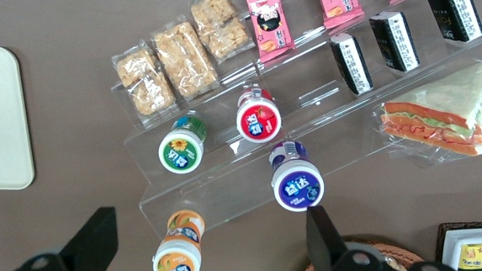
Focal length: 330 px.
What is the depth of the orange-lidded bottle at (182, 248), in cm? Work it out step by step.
Real size ≈ 5.0 cm
Edge pixels: (159, 246), (201, 250)
Apparent size = √((201 - 159)² + (250 - 246)²) = 42 px
Distance = focal length × real size / apparent size = 330 × 5.0 / 42 = 39.3 cm
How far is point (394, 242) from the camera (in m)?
0.622
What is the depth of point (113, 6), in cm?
53.8
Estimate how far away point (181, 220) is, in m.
0.431
